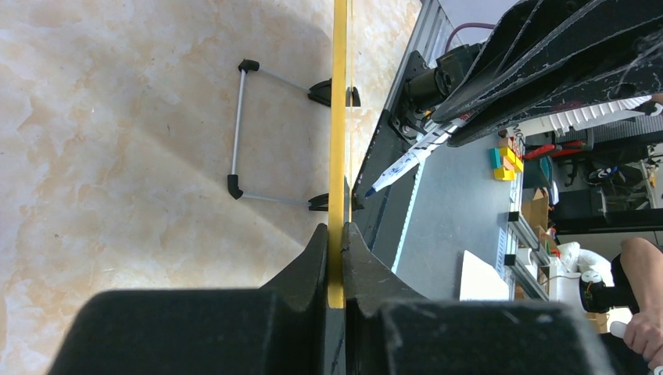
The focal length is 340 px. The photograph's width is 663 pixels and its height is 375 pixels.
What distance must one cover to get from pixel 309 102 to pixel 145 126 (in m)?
0.204

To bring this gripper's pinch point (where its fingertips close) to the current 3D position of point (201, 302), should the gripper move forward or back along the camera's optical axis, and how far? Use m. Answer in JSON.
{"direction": "back", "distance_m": 0.115}

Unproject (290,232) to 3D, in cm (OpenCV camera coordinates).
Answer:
(-5.3, 5.1, 38.7)

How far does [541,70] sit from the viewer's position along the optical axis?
0.154 meters

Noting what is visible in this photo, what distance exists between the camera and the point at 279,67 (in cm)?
41.2

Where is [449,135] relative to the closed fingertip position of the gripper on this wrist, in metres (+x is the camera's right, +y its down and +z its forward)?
(0.063, -0.049, 0.041)

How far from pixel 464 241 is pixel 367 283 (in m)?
0.653

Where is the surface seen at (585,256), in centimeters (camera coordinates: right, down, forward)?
(76.3, 21.1, 102.3)

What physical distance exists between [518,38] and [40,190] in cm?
32.4

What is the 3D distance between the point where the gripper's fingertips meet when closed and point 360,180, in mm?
341

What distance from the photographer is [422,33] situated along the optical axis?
693 mm

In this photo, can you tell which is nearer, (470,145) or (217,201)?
(217,201)

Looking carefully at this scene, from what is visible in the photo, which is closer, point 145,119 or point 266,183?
point 145,119

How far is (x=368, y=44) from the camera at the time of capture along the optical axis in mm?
556

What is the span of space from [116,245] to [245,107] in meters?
0.185

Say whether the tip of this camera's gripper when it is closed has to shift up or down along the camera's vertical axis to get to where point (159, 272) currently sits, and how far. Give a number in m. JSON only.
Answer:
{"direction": "down", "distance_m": 0.053}

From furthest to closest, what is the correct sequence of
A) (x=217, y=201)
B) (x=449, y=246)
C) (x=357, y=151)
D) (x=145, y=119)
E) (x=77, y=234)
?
(x=449, y=246) > (x=357, y=151) > (x=217, y=201) > (x=145, y=119) > (x=77, y=234)

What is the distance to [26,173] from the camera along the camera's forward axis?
0.235 meters

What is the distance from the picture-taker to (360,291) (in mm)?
77

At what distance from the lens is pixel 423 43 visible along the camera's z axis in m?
0.690

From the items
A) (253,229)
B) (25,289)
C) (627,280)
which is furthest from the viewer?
(627,280)

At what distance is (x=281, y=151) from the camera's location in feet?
1.297

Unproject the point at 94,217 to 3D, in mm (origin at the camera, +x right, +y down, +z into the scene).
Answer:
(-187, 23, 259)

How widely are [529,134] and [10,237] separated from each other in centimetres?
116.0

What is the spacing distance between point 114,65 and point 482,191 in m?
0.731

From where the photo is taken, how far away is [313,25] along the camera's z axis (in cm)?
46.6
